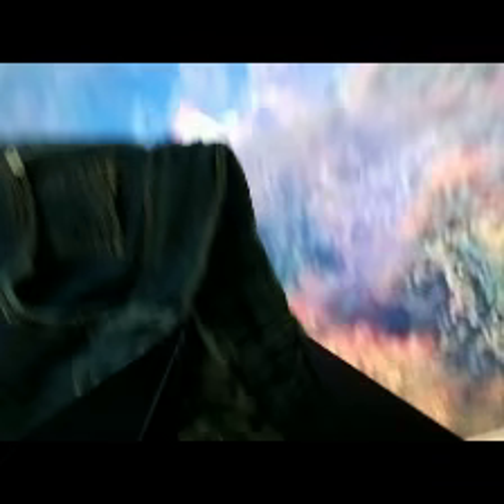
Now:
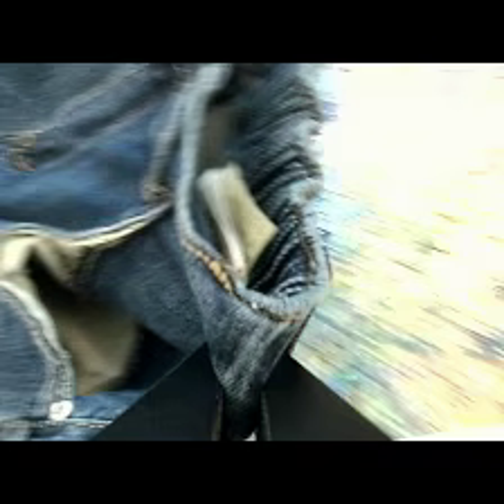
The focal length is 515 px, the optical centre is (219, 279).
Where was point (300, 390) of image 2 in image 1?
on the gripper
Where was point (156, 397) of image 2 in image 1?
on the gripper
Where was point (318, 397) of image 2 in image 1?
on the gripper
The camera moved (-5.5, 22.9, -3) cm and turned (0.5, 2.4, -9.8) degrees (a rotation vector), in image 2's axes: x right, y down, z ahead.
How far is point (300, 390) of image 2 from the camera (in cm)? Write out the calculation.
Same point in image 1: it moves with the camera, so can't triangulate
Depth by eye ≈ 12.1 cm
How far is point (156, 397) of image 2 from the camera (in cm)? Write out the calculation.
Same point in image 1: it moves with the camera, so can't triangulate
Depth by eye ≈ 11.7 cm
